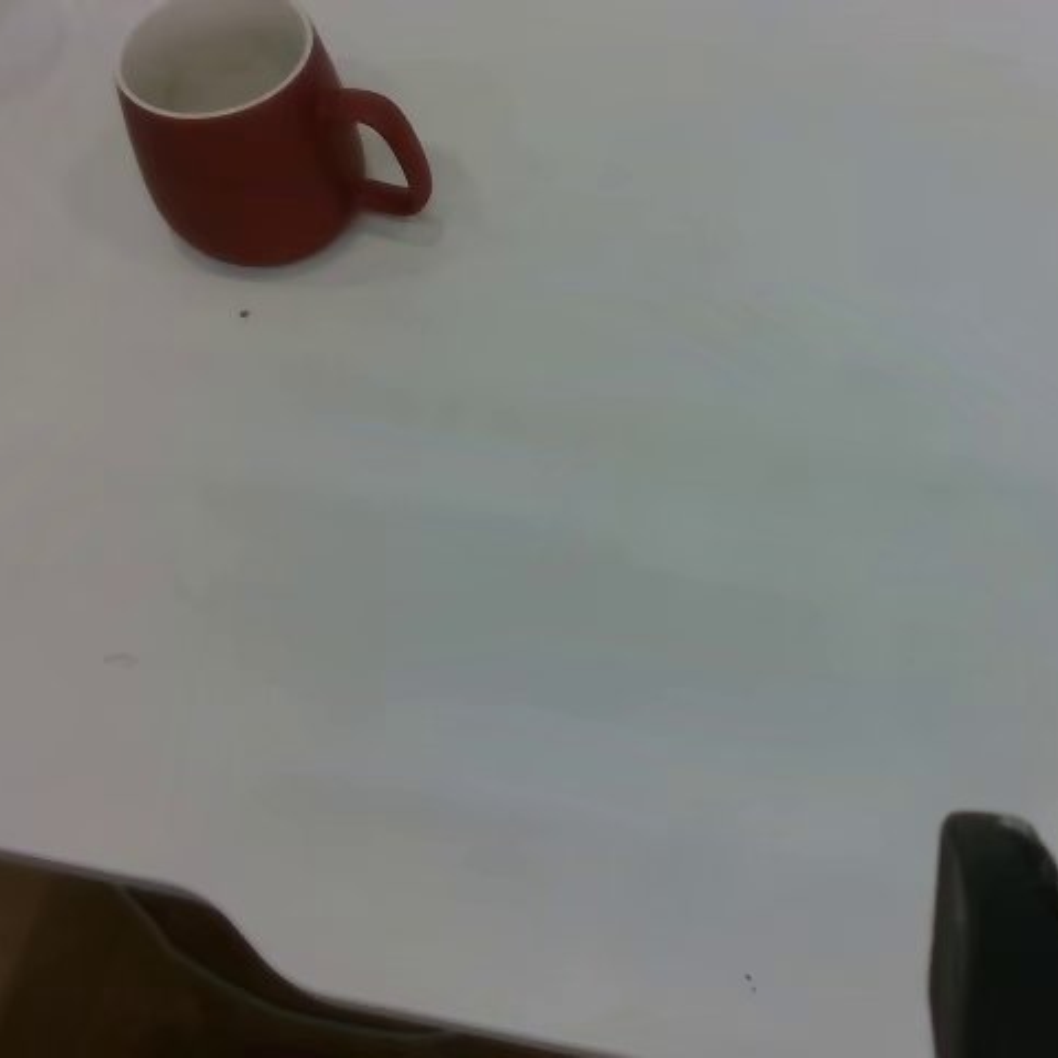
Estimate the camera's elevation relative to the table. 18.1 inches.
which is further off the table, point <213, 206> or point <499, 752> Point <213, 206>.
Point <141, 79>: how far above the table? 3.0 inches.
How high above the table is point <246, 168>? 2.4 inches.
